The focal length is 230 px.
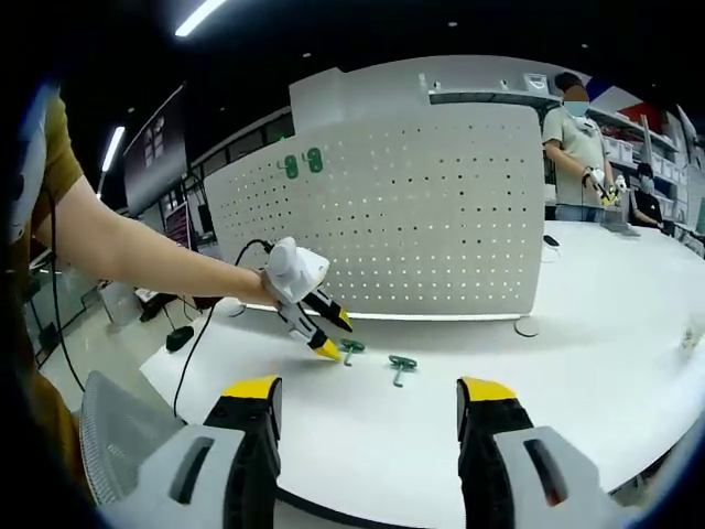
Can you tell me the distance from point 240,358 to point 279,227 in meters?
0.28

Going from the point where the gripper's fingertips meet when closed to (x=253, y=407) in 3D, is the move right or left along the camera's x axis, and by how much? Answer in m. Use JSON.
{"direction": "left", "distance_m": 0.055}

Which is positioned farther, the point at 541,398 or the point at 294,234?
the point at 294,234

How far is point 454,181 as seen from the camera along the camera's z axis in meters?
0.31

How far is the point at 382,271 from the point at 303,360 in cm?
21.1

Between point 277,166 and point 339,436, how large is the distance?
44.8cm

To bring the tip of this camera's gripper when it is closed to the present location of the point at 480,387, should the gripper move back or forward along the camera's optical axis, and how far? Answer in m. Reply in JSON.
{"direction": "back", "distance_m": 0.048}

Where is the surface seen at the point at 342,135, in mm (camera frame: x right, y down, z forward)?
(-38, -220, 328)

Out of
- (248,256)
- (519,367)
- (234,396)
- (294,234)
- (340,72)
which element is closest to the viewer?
(234,396)

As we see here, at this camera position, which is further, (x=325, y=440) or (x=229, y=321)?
(x=229, y=321)

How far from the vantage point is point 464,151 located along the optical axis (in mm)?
287

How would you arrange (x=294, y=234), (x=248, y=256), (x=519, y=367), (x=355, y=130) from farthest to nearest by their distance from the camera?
(x=248, y=256), (x=294, y=234), (x=355, y=130), (x=519, y=367)

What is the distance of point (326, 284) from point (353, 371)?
0.627 ft

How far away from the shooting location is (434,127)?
0.28m

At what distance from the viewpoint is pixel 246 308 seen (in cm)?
59.1

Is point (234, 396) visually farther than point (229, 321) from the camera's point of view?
No

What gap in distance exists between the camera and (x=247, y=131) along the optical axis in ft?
11.13

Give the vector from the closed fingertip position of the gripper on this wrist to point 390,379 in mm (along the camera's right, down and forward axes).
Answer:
(24, 100, 182)

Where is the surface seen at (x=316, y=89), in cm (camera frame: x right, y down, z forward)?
(-62.4, -231.8, 225.7)

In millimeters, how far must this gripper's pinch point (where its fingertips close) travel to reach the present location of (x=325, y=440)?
191

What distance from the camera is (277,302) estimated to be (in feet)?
1.01

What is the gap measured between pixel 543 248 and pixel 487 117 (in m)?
0.58

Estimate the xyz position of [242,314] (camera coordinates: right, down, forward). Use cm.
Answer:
(-32.9, 11.5, 55.7)

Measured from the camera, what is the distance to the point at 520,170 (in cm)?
26.9

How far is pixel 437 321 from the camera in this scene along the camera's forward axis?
0.42 meters

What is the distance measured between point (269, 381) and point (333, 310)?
0.947ft

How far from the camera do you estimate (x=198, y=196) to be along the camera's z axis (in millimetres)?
4322
